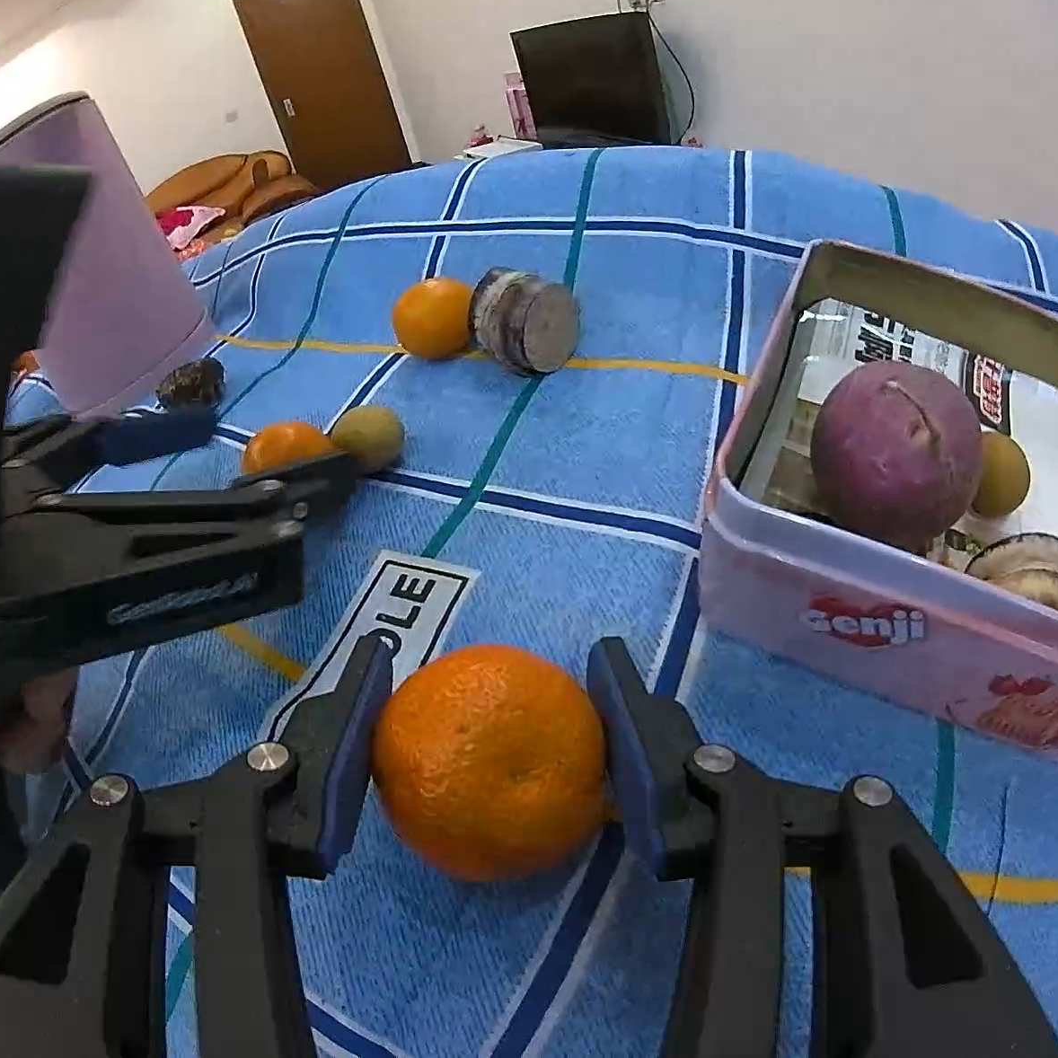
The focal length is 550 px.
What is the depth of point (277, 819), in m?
0.065
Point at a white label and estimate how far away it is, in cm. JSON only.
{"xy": [407, 602], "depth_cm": 15.7}
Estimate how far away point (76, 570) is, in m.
0.089
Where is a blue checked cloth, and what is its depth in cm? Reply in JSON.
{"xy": [561, 488], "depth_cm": 17.5}
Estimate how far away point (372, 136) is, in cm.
347.0
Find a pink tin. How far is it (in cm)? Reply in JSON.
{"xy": [901, 626], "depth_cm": 8.8}
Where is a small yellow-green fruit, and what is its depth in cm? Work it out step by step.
Pixel: (367, 431)
Opposite edges: (346, 412), (397, 458)
Size in pixels = √((397 - 346)² + (458 - 412)²) = 69 px
Actual size ≈ 2.6 cm
Depth = focal length · actual size / size in pixels = 550 · 2.6 / 69 = 20.7 cm
